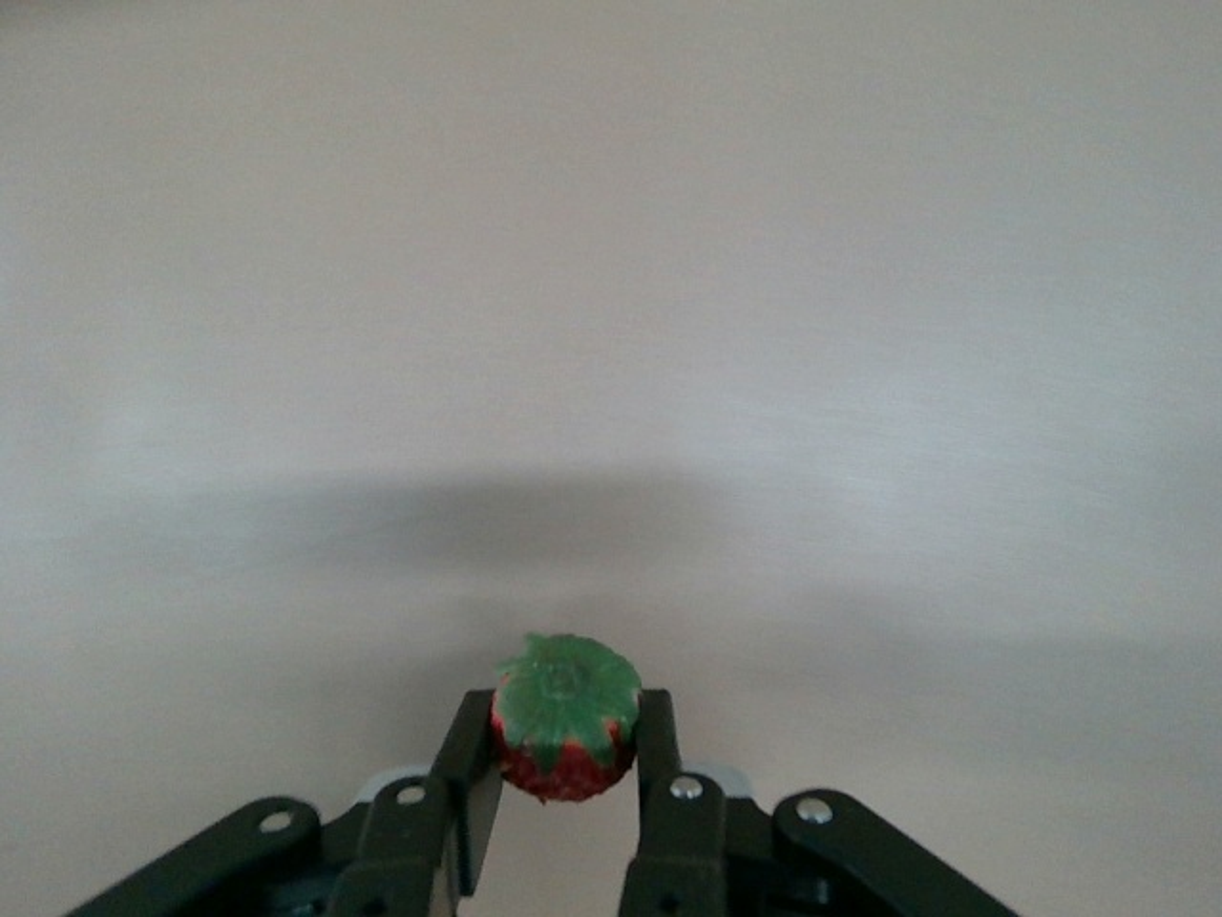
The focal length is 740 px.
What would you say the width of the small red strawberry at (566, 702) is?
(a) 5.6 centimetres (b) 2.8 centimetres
b
